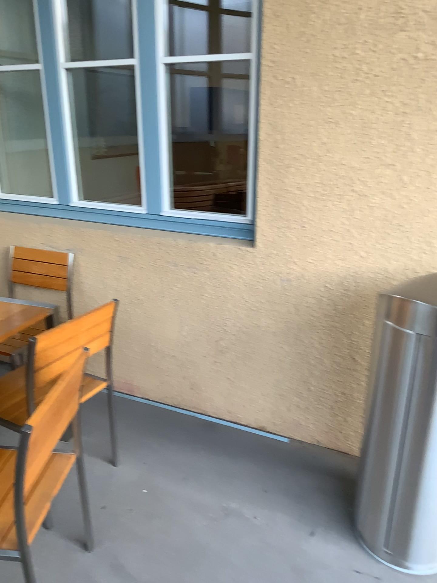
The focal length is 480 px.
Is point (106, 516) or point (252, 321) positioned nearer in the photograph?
point (106, 516)

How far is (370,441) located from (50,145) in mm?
2908

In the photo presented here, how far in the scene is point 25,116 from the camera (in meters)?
3.37

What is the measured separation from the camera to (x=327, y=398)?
7.70 feet

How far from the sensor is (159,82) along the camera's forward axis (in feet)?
7.87

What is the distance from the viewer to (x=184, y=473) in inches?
88.3

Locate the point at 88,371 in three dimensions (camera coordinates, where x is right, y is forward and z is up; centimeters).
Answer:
(-74, 276, -49)

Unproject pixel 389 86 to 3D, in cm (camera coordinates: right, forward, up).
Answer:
(65, 182, 75)

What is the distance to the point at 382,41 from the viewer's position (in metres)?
1.79

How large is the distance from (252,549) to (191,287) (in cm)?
122

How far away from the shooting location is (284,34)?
1.95 metres

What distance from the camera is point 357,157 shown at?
1953 millimetres

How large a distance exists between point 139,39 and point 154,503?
217cm

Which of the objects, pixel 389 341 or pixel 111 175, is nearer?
pixel 389 341

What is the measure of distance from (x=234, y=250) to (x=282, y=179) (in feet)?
1.36

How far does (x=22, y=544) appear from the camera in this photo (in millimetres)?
1330

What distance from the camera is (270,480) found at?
7.23 ft

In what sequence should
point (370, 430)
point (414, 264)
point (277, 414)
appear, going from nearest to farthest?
point (370, 430) → point (414, 264) → point (277, 414)

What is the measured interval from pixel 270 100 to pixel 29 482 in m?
1.69

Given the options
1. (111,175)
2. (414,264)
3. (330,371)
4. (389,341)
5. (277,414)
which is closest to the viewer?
(389,341)

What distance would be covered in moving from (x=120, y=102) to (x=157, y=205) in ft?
7.19

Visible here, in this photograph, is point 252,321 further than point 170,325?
No

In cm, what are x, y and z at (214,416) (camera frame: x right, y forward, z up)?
(-2, 267, -73)
